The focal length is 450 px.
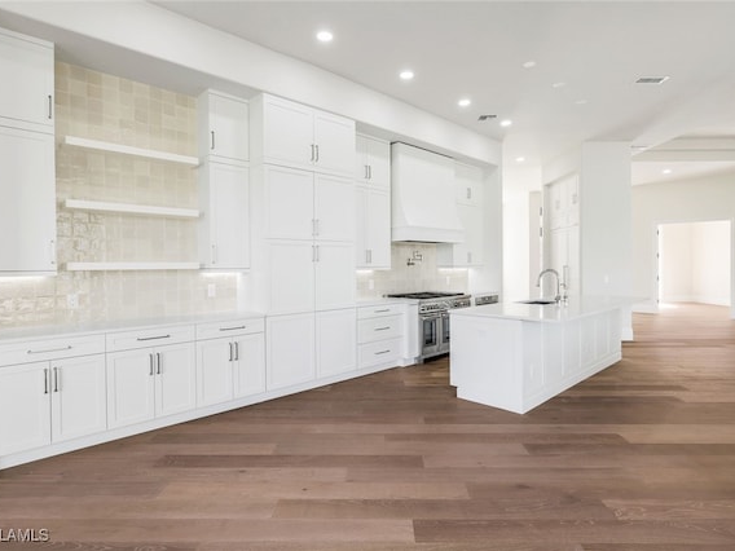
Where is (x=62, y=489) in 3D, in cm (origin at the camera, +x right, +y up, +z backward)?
(-175, -123, -258)

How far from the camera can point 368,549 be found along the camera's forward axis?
6.60 feet

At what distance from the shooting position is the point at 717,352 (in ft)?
20.1

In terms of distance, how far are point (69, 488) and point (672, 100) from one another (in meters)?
6.97

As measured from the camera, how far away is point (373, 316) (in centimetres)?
519

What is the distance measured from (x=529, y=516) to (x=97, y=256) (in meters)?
3.57

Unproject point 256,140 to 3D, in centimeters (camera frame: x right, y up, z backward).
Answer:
(-104, 127, -421)

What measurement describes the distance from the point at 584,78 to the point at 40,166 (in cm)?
501

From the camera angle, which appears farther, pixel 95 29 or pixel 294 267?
pixel 294 267

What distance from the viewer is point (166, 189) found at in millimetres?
4024

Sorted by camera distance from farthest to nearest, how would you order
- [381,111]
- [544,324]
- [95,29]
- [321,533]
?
[381,111]
[544,324]
[95,29]
[321,533]

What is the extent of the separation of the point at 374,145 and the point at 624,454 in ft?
13.6

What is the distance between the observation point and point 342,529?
216 centimetres

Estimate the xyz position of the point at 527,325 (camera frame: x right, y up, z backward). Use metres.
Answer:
(1.35, -0.42, -3.73)

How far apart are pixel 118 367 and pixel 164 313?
2.67 feet

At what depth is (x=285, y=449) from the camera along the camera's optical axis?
3.11 metres

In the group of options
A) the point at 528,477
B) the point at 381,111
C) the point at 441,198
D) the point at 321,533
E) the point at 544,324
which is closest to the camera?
the point at 321,533

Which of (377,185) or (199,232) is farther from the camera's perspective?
(377,185)

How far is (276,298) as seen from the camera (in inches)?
167

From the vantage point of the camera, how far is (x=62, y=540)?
211 centimetres

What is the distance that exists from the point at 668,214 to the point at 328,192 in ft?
31.5

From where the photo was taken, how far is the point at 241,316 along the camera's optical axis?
4029 mm

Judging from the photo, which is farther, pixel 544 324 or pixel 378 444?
pixel 544 324
